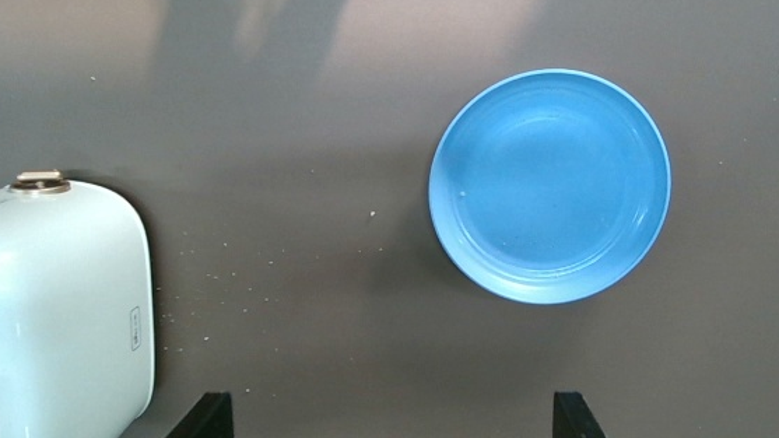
<question>Do you know how far the fingertips are from the blue plate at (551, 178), in metres?</question>
<answer>0.331 m</answer>
<question>To get my fingers lined up with the white toaster, which way and how far do I move sideways, in metres?</question>
<answer>left: 0.236 m</answer>
<question>remaining gripper advance to the white toaster, in metres?</question>
<answer>0.196 m</answer>
